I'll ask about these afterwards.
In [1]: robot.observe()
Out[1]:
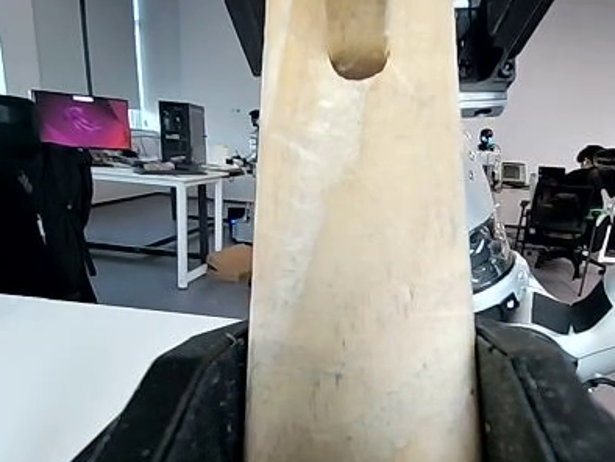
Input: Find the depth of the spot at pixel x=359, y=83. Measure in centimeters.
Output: 8.2
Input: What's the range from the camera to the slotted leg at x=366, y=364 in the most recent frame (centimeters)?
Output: 7.2
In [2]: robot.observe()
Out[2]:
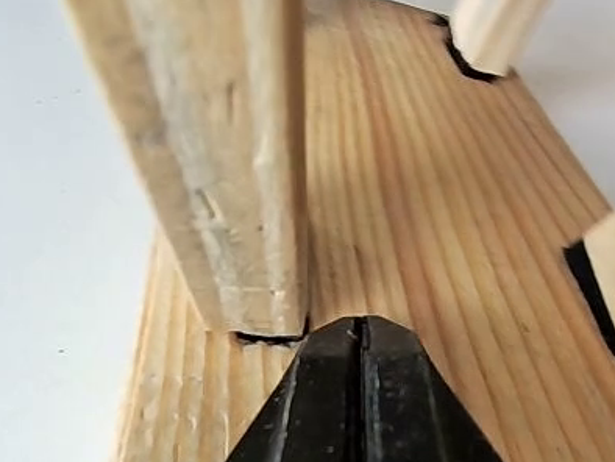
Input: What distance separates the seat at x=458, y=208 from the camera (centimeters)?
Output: 15.1
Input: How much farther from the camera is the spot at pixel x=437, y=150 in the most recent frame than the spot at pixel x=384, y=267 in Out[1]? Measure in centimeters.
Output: 9.9
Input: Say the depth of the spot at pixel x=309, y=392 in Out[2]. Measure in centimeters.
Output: 6.6
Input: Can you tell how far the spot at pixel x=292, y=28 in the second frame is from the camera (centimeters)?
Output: 7.3
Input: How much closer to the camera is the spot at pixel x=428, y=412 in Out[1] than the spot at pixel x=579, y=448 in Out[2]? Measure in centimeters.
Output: 2.4
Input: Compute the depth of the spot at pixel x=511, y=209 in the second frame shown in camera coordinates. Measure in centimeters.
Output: 15.4
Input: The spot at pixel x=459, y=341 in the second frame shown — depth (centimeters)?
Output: 10.9
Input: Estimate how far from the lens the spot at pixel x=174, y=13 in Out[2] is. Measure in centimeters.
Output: 6.8
